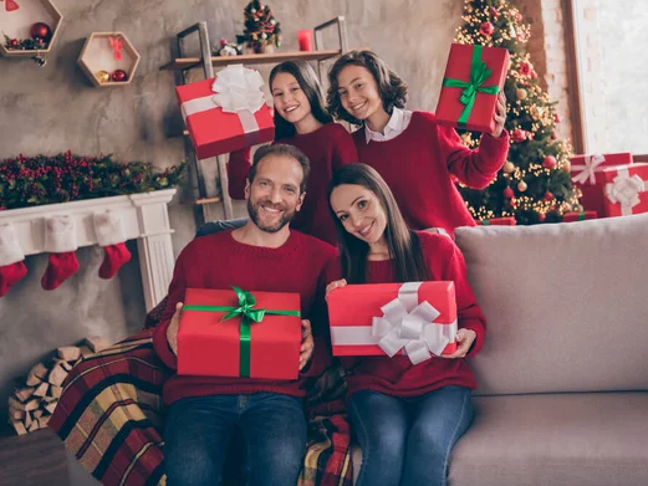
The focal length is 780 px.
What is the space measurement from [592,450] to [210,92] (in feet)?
5.13

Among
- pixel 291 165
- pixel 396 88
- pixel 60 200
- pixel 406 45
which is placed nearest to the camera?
pixel 291 165

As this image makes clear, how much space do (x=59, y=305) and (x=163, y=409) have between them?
2.02m

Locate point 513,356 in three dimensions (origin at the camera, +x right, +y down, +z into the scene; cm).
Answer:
(53, 32, 218)

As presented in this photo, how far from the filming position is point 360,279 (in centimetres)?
218

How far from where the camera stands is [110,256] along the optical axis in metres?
3.89

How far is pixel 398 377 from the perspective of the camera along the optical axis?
2.09 m

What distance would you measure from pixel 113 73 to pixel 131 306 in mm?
1238

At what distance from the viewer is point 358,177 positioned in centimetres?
218

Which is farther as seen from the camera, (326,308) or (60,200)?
(60,200)

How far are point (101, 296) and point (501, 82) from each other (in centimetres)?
262

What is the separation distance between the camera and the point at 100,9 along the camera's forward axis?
4088 millimetres

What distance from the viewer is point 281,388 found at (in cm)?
210

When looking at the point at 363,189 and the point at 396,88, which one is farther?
the point at 396,88

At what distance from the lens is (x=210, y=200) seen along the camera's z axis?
168 inches

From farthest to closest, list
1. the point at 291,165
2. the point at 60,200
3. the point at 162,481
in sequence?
the point at 60,200 → the point at 291,165 → the point at 162,481

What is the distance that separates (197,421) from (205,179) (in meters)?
2.63

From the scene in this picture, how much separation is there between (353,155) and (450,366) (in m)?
0.88

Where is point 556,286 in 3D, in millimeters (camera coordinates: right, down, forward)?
(654, 122, 2175)

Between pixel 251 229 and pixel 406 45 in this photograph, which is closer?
pixel 251 229

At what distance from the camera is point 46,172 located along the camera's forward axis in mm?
3750

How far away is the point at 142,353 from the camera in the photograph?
2.27 m

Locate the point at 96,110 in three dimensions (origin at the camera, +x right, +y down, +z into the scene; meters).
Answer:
(-1.20, -0.70, 4.09)
